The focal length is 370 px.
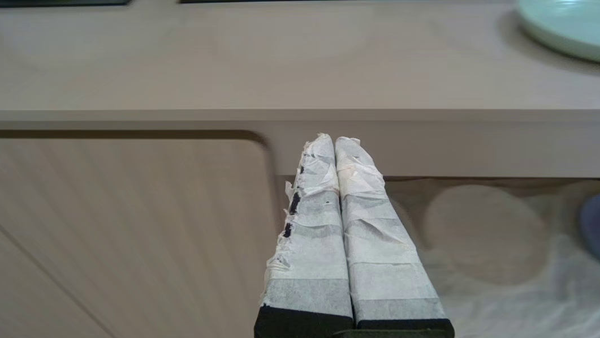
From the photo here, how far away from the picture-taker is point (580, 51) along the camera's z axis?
37.6 cm

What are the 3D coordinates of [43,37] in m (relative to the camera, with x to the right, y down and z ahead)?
(-0.343, -0.177, 0.494)

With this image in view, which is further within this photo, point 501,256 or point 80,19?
point 501,256

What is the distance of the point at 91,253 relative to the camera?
1.774 feet

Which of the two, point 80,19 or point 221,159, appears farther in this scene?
point 80,19

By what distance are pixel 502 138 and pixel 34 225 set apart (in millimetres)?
591

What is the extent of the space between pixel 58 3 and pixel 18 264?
1.364ft

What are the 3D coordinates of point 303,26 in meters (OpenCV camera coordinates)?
(0.006, -0.184, 0.475)

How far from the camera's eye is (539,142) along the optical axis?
1.192 feet

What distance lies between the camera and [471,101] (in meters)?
0.346

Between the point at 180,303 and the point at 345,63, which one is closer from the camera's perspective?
the point at 345,63

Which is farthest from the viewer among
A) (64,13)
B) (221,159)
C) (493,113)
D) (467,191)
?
(467,191)

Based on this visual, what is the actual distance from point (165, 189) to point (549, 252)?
2.276ft

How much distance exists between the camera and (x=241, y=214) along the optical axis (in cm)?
45.6

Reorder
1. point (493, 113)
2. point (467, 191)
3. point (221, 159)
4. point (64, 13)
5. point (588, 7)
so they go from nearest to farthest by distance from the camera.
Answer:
point (493, 113) → point (221, 159) → point (588, 7) → point (64, 13) → point (467, 191)

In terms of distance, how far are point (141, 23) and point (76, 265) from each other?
0.379 m

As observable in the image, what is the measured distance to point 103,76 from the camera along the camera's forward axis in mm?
413

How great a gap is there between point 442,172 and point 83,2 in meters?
0.579

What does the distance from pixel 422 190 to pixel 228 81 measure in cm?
56.2

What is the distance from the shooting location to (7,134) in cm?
39.6

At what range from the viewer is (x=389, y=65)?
1.310 ft

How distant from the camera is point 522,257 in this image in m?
0.687

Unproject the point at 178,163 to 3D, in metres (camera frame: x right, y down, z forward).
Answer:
(-0.131, -0.006, 0.400)
